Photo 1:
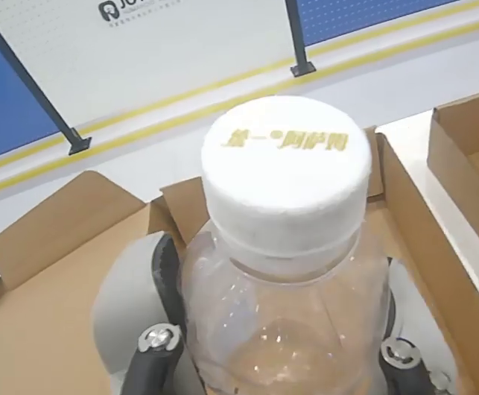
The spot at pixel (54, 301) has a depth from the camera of 0.3 meters.
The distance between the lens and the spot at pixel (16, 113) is 2.3 meters.
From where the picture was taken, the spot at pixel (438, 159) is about 0.3 meters away.
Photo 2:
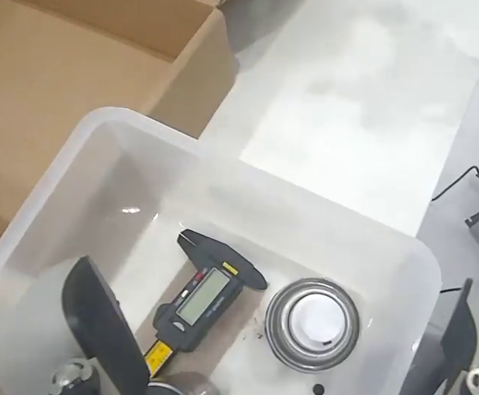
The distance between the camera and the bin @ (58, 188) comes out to 0.2 meters.
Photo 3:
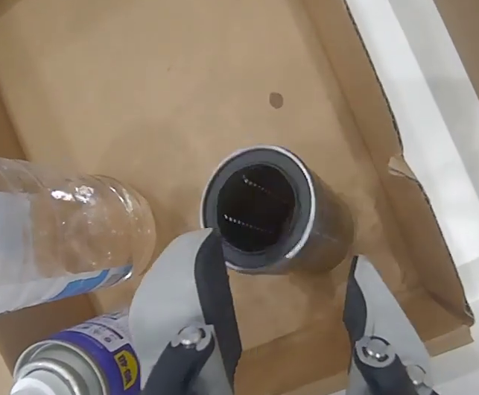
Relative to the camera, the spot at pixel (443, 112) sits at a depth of 0.2 meters.
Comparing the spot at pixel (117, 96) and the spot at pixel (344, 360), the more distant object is the spot at pixel (117, 96).
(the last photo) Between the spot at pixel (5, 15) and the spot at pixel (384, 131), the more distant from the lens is the spot at pixel (5, 15).
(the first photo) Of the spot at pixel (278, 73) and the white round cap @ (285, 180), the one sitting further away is the spot at pixel (278, 73).
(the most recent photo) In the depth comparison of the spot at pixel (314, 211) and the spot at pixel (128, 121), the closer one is the spot at pixel (314, 211).
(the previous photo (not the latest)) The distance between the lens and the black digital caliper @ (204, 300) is 0.2 meters.
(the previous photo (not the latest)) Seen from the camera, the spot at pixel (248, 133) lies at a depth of 0.3 meters.
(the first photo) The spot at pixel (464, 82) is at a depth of 1.7 meters.
